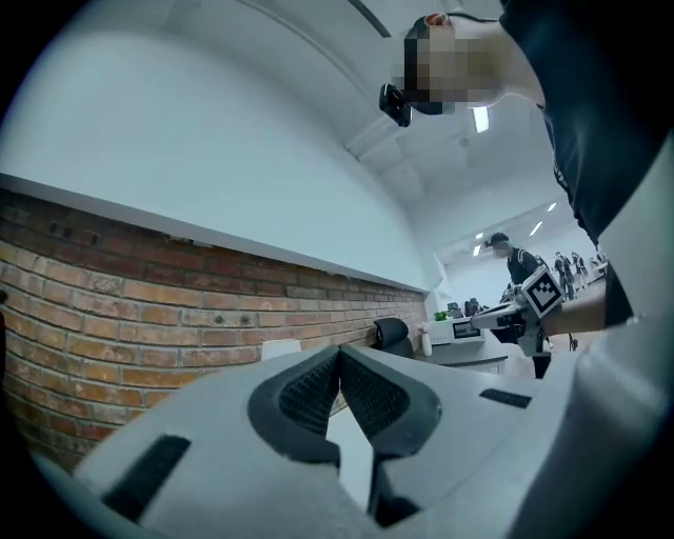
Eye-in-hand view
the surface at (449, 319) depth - 1552 millimeters
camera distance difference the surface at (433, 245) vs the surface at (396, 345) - 1612 millimeters
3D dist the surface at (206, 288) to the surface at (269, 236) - 265 millimeters
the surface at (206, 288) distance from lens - 420 millimeters
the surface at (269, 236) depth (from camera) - 496 millimeters
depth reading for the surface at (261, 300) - 553 millimeters
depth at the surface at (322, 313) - 759 millimeters
